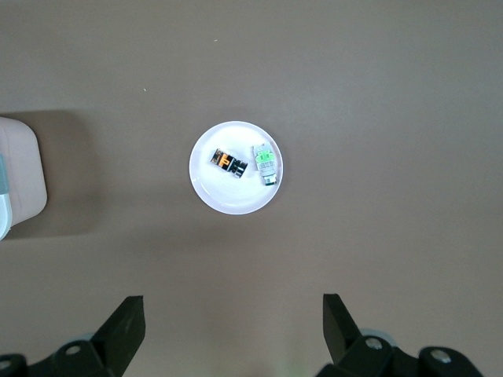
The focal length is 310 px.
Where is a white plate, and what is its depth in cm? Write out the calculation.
Pixel: (231, 195)
Edge pixels: (189, 167), (282, 167)
Size in the image = 282 - 189 = 93 px
Real size: about 18.3 cm
Depth = focal length * real size / size in the image = 310 * 18.3 / 93 = 61.0 cm
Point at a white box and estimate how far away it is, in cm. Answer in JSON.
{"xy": [25, 200], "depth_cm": 54.3}
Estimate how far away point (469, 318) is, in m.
0.662
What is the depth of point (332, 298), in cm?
13.9
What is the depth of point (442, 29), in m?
0.571
